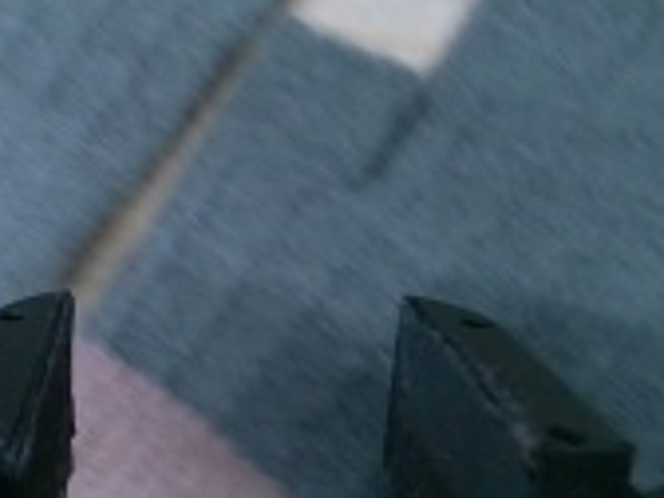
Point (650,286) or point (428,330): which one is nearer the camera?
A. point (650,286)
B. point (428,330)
B.
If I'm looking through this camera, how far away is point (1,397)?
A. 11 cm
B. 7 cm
B.
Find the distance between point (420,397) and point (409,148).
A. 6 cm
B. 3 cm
A.
